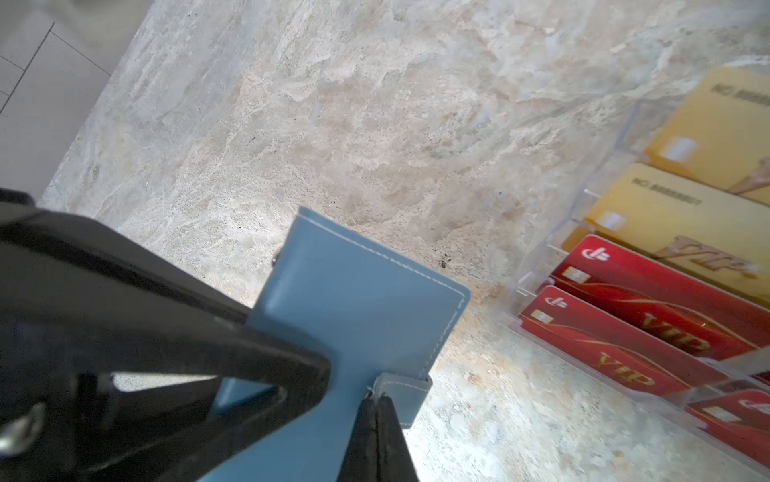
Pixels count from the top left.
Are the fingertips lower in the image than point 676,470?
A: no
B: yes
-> A
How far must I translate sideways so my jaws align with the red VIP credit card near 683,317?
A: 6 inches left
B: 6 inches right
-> B
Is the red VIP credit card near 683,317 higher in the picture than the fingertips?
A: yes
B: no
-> A
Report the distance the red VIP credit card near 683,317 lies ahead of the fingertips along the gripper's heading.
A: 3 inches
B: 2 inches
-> B
